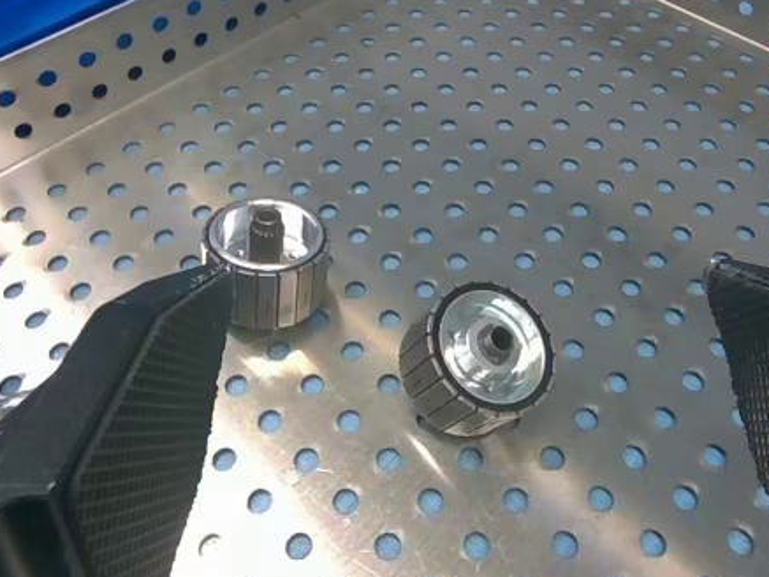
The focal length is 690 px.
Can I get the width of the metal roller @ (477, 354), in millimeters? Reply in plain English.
Around 45 mm across.
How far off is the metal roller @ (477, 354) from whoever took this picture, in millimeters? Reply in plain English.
I'd estimate 190 mm.
